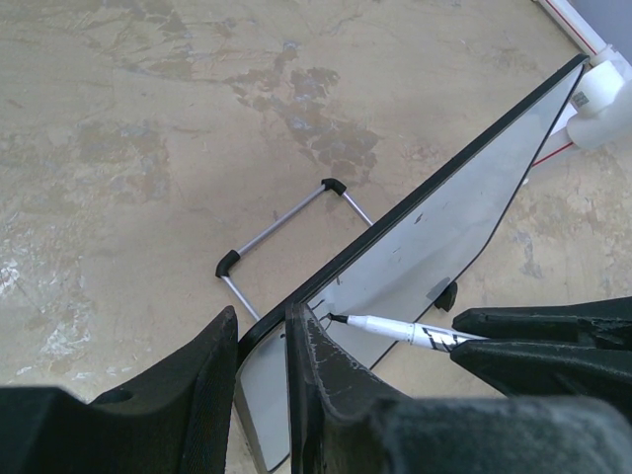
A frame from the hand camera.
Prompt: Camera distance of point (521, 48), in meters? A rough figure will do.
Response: Roughly 0.63m.

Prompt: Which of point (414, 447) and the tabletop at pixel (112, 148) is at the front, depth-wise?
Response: The closer one is point (414, 447).

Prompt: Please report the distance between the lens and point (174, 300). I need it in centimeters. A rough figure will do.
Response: The camera is 33cm from point (174, 300).

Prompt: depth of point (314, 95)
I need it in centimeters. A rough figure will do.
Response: Somewhere near 46cm.

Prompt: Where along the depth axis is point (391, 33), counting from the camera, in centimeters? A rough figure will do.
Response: That's 54cm.

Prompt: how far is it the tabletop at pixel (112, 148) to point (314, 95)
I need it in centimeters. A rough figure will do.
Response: Looks like 22cm.

